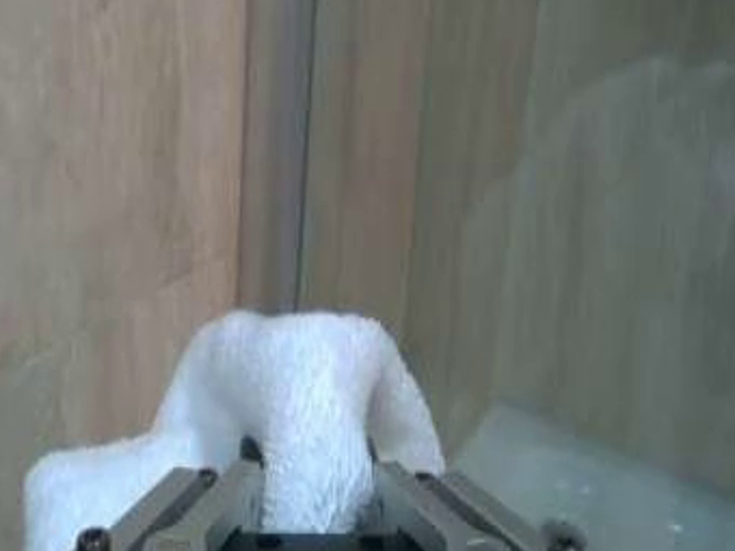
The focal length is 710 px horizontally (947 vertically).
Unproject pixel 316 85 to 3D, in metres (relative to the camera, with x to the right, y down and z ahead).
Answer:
(-0.039, -0.105, 0.508)

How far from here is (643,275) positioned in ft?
1.458

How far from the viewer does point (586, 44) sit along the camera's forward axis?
0.432 metres

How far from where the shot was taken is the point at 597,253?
453mm

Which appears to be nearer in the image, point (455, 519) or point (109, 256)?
point (455, 519)

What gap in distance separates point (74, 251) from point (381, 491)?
302 millimetres

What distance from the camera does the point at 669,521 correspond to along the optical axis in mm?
466

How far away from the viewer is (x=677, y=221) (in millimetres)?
431

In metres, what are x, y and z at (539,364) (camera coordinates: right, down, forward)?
(0.110, 0.043, 0.483)

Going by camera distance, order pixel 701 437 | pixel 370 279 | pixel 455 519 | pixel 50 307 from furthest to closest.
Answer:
1. pixel 370 279
2. pixel 701 437
3. pixel 50 307
4. pixel 455 519

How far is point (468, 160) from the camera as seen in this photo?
0.475 metres

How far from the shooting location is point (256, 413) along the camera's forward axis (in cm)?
16.3

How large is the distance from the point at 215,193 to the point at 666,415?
1.024 feet

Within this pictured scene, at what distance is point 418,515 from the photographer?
0.451 ft

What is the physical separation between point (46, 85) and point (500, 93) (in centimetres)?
27.6

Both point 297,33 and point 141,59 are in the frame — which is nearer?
point 141,59

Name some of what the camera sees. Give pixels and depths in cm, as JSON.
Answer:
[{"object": "white terry towel", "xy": [290, 396], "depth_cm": 15.9}]

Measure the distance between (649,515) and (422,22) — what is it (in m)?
0.275
